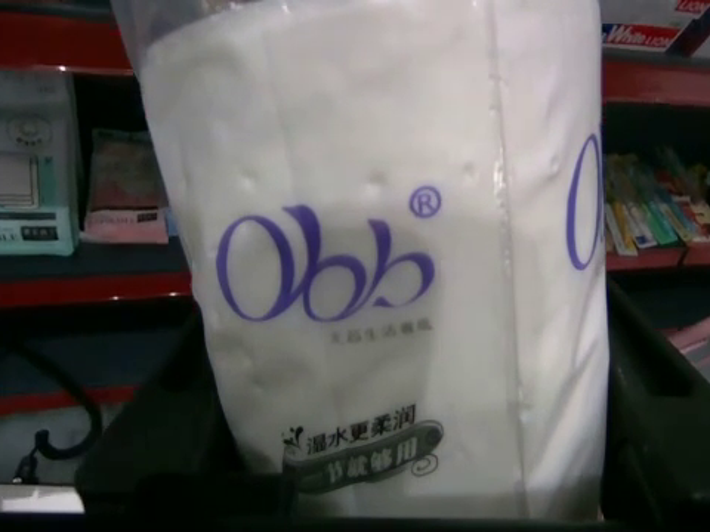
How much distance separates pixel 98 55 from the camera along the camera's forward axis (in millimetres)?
390

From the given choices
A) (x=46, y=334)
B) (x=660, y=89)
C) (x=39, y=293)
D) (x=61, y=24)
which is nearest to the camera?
(x=61, y=24)

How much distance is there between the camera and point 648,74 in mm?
513

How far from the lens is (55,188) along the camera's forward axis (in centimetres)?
69.7

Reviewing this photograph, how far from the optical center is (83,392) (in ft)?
3.238

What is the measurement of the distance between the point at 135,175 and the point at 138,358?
0.431 meters

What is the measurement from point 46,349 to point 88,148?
452 mm

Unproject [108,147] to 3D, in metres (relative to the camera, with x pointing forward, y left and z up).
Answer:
(0.778, 0.391, 0.190)

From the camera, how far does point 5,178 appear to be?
2.210 feet

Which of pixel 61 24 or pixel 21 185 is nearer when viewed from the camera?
pixel 61 24

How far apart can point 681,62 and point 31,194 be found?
2.737ft

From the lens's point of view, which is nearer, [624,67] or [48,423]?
[624,67]

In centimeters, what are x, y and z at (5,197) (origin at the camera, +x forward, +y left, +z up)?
(67.3, 47.9, 9.4)

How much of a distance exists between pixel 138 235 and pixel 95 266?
0.076 meters

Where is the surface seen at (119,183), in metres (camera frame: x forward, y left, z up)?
(0.754, 0.363, 0.127)

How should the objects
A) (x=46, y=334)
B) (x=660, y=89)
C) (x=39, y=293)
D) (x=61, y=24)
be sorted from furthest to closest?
(x=46, y=334) > (x=39, y=293) > (x=660, y=89) > (x=61, y=24)

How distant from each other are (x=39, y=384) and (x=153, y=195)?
20.37 inches

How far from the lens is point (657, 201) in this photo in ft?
3.038

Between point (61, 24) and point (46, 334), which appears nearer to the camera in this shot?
point (61, 24)

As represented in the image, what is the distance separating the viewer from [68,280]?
2.348ft

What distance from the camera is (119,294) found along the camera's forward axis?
74.7 cm

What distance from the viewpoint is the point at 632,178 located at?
0.935m

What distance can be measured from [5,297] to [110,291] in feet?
0.445
